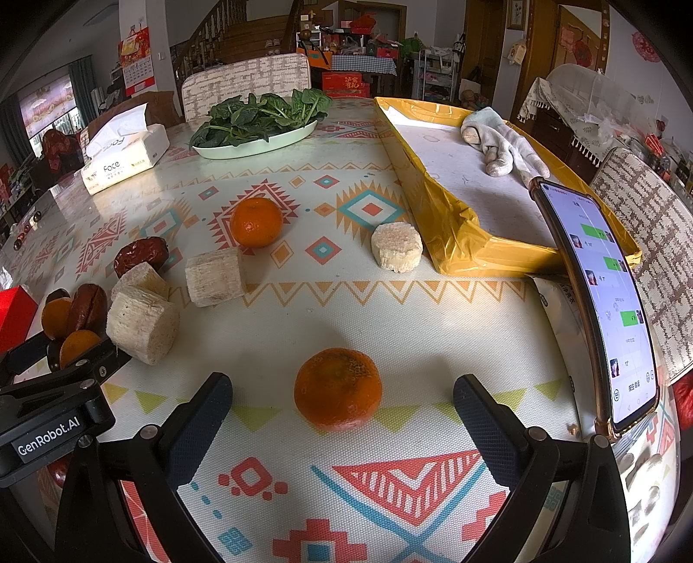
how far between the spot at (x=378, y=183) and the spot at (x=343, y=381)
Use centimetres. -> 18.5 cm
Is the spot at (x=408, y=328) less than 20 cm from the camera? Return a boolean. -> true
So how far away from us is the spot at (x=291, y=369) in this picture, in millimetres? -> 119 mm
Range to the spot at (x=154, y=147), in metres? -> 0.275 m
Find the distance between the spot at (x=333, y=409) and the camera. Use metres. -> 0.085 m
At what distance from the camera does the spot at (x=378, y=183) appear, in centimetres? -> 21.6 cm
